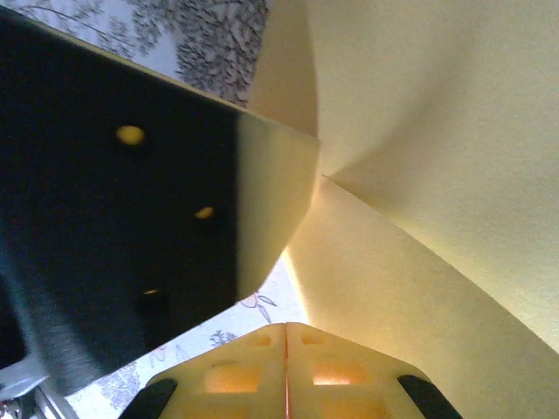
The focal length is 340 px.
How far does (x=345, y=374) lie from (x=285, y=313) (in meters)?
0.040

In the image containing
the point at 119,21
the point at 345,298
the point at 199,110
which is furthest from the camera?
the point at 119,21

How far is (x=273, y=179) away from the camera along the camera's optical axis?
0.062m

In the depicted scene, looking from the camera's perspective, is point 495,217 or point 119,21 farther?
point 119,21

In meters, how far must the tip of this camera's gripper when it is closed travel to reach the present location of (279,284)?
0.019

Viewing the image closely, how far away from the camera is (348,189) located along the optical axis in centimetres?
8.8

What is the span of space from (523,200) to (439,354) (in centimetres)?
4.3

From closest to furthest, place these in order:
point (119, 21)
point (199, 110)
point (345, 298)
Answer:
1. point (199, 110)
2. point (345, 298)
3. point (119, 21)

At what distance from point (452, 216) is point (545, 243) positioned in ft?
0.058

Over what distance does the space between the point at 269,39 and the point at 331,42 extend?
18mm

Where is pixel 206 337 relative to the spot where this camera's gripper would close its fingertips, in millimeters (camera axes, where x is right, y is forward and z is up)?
(-31, 43, -16)

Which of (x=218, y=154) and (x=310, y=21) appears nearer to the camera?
(x=218, y=154)

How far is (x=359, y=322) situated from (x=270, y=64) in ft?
0.246

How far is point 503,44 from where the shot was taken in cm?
6.3

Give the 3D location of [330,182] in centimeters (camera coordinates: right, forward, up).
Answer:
(1.3, 9.0, 0.7)

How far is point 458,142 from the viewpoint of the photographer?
2.81 inches

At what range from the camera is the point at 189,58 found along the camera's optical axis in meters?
0.106

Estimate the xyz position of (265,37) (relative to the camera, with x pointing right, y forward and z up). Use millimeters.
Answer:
(-5, 90, 46)

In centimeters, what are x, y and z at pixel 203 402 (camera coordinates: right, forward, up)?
(-1.4, 5.8, -3.3)

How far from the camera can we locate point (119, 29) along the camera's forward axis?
0.121 m

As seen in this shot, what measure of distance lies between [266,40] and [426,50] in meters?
0.041

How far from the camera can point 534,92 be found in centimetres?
6.3

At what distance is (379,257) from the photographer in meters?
0.087

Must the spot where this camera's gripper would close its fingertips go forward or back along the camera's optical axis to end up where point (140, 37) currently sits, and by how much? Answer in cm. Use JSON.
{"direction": "forward", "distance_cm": 2.3}

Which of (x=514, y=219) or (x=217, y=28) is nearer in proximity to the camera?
(x=514, y=219)

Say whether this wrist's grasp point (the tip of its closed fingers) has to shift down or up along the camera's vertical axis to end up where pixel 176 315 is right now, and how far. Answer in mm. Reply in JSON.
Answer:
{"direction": "up", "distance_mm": 16}

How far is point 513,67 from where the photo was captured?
0.208ft
